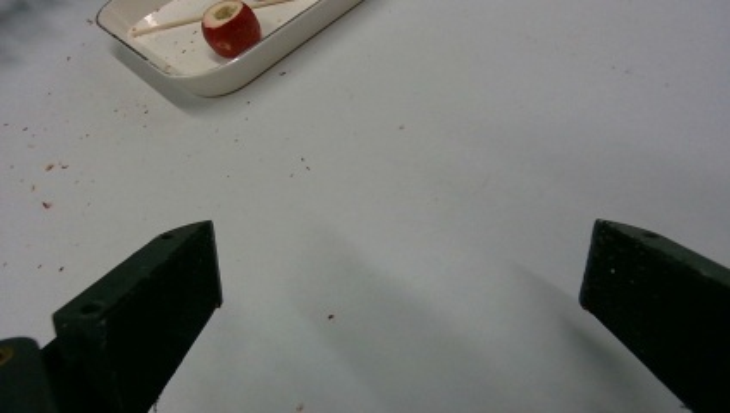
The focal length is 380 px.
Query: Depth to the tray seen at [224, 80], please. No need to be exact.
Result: approximately 19 cm
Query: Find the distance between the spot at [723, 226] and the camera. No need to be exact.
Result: approximately 11 cm
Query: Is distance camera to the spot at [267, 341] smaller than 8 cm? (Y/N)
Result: N
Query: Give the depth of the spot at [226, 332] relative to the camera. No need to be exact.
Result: approximately 12 cm
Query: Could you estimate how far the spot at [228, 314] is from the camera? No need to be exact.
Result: approximately 13 cm
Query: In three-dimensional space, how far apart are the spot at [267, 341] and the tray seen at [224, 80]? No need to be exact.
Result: approximately 13 cm
